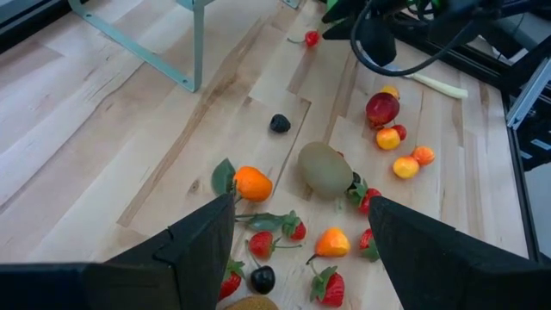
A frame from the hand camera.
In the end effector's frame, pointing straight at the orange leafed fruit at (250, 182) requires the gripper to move down.
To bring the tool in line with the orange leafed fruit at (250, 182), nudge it left.
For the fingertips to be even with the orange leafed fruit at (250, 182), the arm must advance 163 millimeters.
